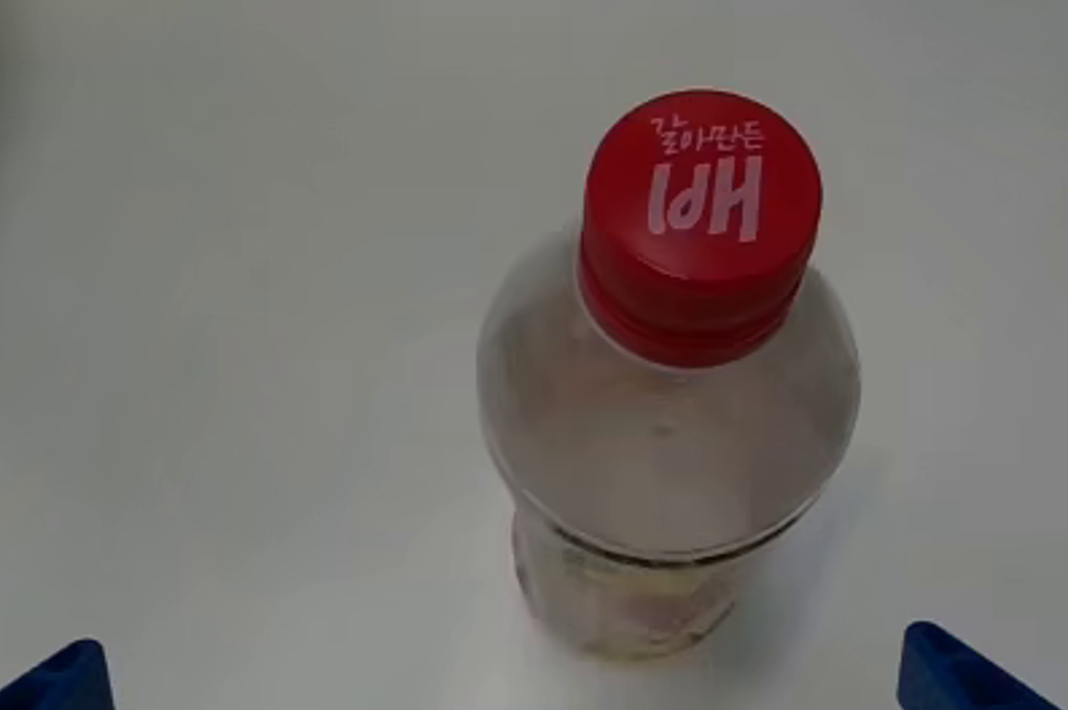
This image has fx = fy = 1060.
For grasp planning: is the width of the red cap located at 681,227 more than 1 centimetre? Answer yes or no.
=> Yes
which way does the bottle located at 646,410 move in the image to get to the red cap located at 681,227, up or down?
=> up
